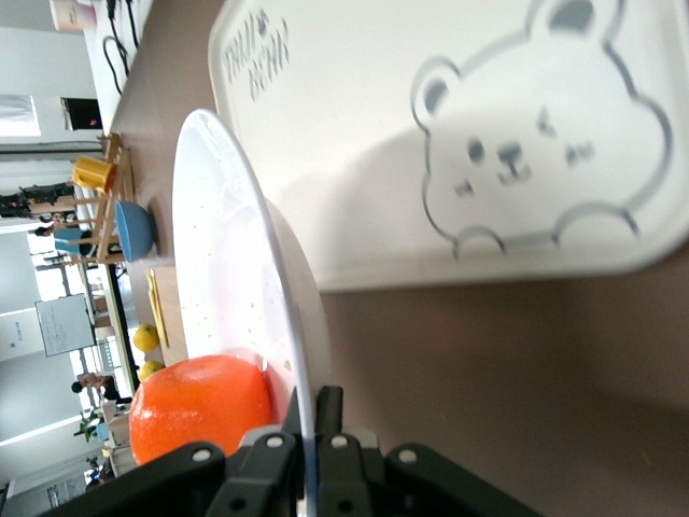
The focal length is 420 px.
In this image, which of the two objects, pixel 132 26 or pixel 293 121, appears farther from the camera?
pixel 132 26

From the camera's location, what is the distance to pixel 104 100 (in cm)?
114.4

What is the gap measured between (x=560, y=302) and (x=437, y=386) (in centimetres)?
9.9

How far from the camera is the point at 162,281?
2.674 feet

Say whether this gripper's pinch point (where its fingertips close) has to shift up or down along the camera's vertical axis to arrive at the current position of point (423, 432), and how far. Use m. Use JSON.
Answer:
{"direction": "down", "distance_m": 0.052}

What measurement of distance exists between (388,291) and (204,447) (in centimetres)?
17.4

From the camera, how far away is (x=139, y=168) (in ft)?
2.899

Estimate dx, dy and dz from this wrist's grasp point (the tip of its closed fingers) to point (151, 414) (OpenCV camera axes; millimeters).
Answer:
(-78, 10, 24)

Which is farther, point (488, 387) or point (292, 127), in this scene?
point (292, 127)

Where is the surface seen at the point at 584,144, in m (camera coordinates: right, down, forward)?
(0.090, -0.044, 0.157)

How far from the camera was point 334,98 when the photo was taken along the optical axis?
27.8cm

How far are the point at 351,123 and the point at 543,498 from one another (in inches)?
9.23

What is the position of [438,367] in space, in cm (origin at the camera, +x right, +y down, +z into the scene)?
(5.4, 6.4, 24.6)

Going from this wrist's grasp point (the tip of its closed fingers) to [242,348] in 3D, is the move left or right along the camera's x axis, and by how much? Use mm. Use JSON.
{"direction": "left", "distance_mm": 55}

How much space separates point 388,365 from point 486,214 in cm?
13.4

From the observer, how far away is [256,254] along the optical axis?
23.7 centimetres

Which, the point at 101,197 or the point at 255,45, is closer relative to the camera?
the point at 255,45

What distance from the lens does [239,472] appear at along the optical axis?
0.107 m

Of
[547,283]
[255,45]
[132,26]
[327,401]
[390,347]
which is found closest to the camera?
[327,401]

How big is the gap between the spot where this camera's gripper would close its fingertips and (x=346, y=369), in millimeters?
170

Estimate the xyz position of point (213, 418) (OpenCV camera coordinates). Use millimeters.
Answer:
(-60, 72, 187)

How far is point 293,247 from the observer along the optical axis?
0.170 metres

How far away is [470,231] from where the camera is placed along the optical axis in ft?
0.679

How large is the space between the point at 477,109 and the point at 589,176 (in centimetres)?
6.0

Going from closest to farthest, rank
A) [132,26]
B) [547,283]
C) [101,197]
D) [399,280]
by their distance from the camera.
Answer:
[547,283] < [399,280] < [132,26] < [101,197]

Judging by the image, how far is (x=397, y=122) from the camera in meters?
0.234

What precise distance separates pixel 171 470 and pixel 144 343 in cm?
101.7
